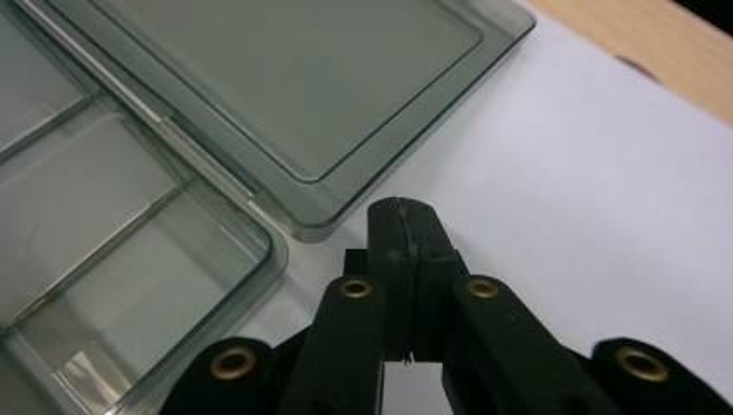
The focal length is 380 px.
1. The point at (391,178) or the point at (166,355), farther from camera? Reply in plain English.
The farther one is the point at (391,178).
2. What depth would a depth sensor at the camera report for the point at (40,289)? Roughly is fine. Reply in plain English.
I'd say 0.11 m.
3. Compute the depth of the point at (512,163) in camera coordinates. Roughly is fine. Reply in plain English.
It's 0.14 m away.
4. Which is the far one, the point at (389,395) or the point at (512,26)? Reply in plain English.
Looks like the point at (512,26).
